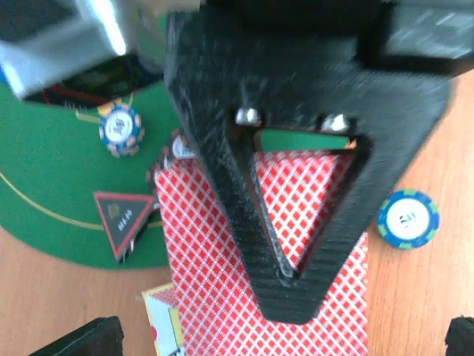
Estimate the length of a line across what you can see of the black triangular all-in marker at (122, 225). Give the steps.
True span ≈ 5.6 cm
Endpoints: (120, 260), (125, 193)
Span in the image = √((125 - 120)² + (260 - 193)²) = 67 px
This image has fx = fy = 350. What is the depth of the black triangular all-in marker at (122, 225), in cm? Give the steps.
Distance from the camera = focal length × true span / span in the image = 350 × 5.6 / 67 = 29.3 cm
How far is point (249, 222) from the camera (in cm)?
9.8
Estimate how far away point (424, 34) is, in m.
0.066
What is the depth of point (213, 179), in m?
0.093
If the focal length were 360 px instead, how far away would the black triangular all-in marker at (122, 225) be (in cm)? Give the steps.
Distance from the camera = focal length × true span / span in the image = 360 × 5.6 / 67 = 30.1 cm
